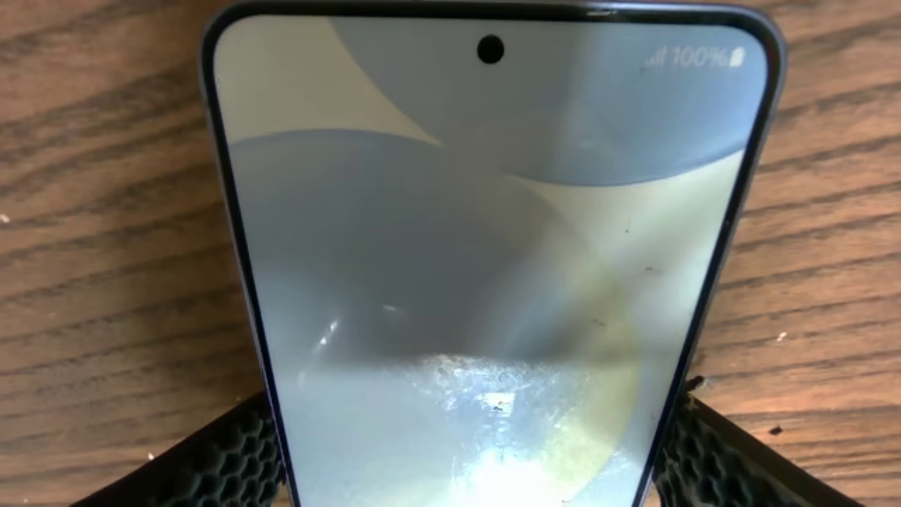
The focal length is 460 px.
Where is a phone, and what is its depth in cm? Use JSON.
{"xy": [489, 154], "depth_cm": 5.9}
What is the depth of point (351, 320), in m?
0.072
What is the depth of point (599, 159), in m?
0.060
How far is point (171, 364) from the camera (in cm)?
9.0
